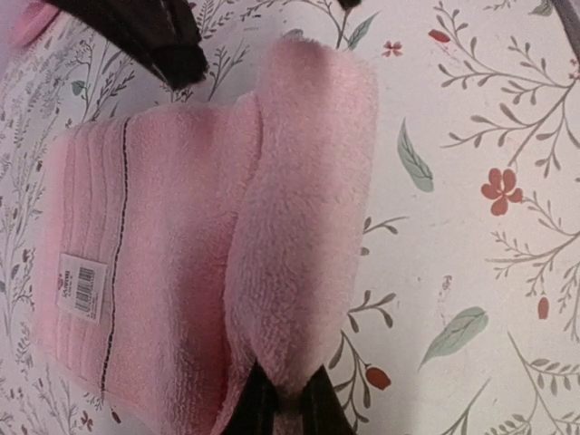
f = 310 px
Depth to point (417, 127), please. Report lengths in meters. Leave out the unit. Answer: 0.116
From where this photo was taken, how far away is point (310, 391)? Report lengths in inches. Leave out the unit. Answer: 2.8
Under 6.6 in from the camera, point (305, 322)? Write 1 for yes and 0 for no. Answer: 1
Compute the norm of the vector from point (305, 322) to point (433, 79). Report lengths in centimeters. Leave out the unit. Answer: 11.3
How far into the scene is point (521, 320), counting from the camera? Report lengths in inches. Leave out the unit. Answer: 3.5
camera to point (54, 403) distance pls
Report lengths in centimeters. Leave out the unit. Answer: 15.2
